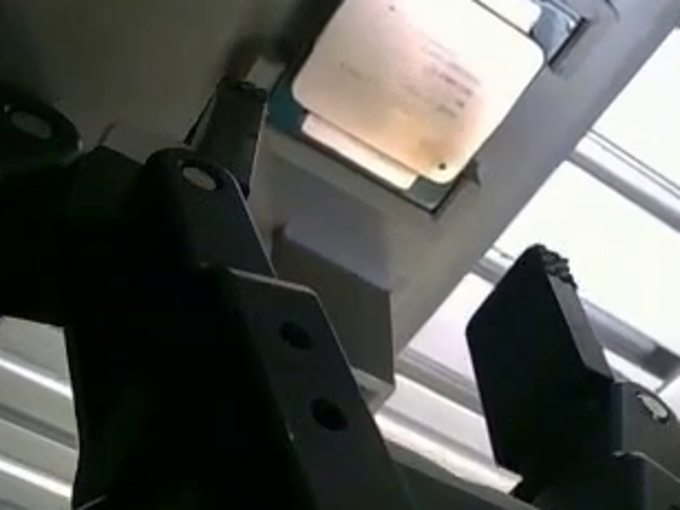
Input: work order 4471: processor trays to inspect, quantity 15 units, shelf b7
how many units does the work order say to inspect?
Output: it says 15 units.
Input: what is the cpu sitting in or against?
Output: it's set against a grey panel or tray.
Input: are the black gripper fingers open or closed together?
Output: they're open, with a wide gap between them.
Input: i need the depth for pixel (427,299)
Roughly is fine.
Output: 228 mm
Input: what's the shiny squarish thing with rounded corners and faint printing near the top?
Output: it looks like a computer cpu with a metal lid.
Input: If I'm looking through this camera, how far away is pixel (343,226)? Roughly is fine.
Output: 215 mm
